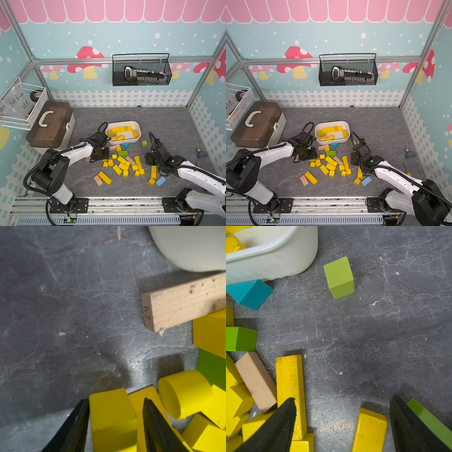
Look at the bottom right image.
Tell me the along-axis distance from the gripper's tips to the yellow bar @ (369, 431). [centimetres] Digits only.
1.6

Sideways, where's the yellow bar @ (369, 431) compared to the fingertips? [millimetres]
right 30

